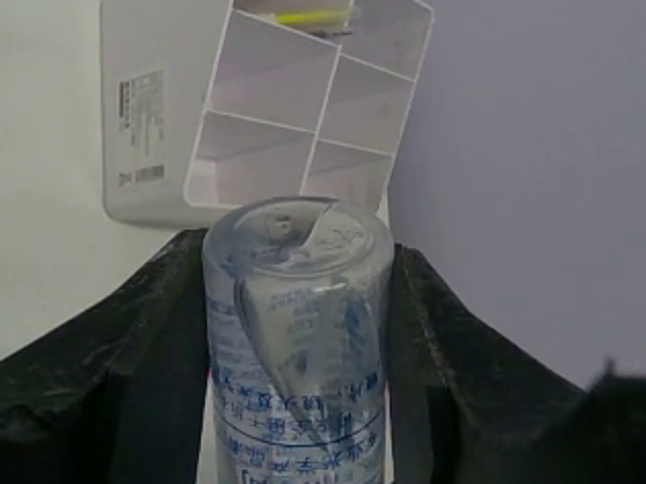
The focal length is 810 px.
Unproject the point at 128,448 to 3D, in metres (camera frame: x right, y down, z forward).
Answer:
(-0.021, 0.022, 0.088)

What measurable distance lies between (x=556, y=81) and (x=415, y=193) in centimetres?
17.1

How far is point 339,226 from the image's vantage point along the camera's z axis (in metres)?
0.14

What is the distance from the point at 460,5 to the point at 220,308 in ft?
2.25

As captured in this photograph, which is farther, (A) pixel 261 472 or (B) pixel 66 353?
(A) pixel 261 472

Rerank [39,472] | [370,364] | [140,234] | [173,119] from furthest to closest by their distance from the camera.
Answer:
1. [140,234]
2. [173,119]
3. [370,364]
4. [39,472]

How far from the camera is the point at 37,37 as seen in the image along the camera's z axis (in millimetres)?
450

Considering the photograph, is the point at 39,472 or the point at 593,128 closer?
the point at 39,472

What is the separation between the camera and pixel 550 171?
0.70 meters

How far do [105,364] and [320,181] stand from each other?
491 mm

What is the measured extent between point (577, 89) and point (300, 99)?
0.30 m

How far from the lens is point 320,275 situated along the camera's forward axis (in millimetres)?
130

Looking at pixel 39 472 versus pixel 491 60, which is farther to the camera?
pixel 491 60

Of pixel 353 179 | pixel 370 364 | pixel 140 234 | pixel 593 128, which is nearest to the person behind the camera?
pixel 370 364

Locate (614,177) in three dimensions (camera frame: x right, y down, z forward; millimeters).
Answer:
(243, -54, 666)

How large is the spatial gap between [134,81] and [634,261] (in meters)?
0.42

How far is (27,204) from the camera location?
1.425ft

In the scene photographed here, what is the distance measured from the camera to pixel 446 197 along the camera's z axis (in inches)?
29.94

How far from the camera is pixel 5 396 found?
0.257 ft

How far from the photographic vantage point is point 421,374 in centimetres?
8.8

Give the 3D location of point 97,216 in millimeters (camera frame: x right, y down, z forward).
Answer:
(-131, -15, 472)

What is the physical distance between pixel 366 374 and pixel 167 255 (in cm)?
4.0

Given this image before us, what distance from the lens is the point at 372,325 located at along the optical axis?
0.449ft
